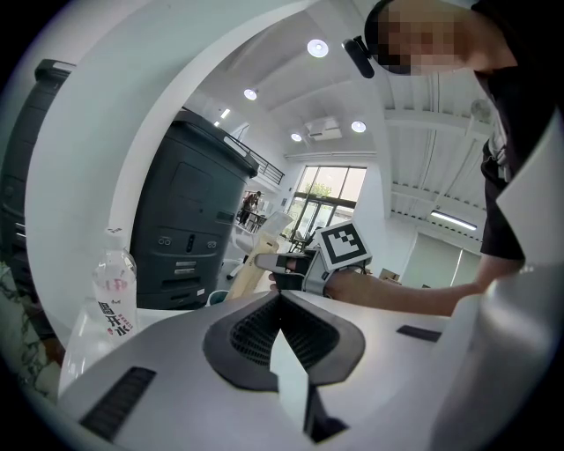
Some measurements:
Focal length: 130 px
I need to know which of the wrapped toothbrush at (250, 269) and the point at (357, 202) is farther from the camera. Tell me briefly.
The point at (357, 202) is farther.
I need to know which of the point at (382, 237) and the point at (196, 186) is farther from the camera. Tell me briefly.
The point at (382, 237) is farther.
I need to know which of the point at (289, 127) and the point at (359, 115) is farther from the camera. Tell me briefly.
The point at (289, 127) is farther.
I need to know which of the point at (310, 113) and the point at (299, 155) is farther from the camera. Tell me briefly.
The point at (299, 155) is farther.
How far are the point at (359, 115) and the wrapped toothbrush at (250, 269) from each other in cm? No need to be exact. Tell me briefly.
Around 535 cm.
